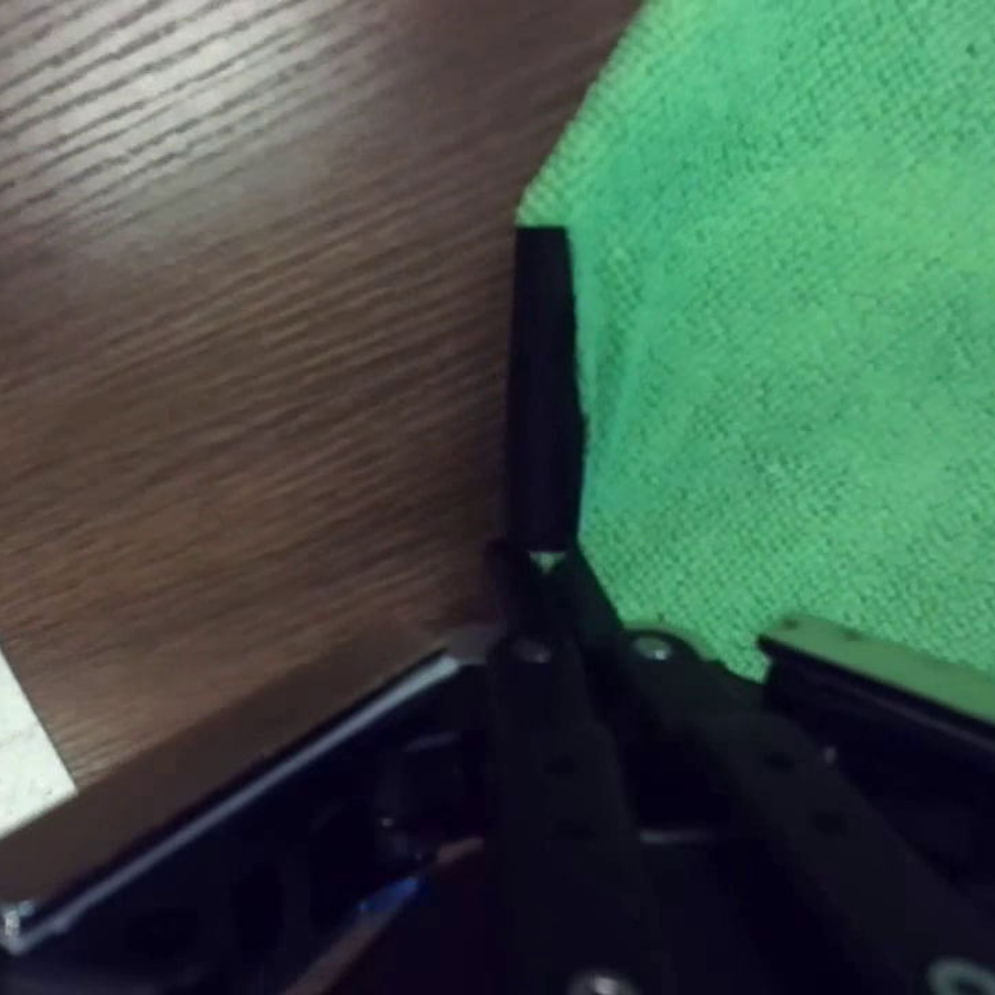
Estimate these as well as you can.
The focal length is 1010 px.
Please work out how wide the black strip @ (545, 389) is. Tell me briefly. The black strip @ (545, 389) is roughly 1.1 cm across.
how long is the black strip @ (545, 389)
Tell me briefly. The object referred to as the black strip @ (545, 389) is roughly 5.4 cm long.
Can you tell how far the black strip @ (545, 389) is from the camera? Tell me briefly. The black strip @ (545, 389) sits 16.4 cm from the camera.
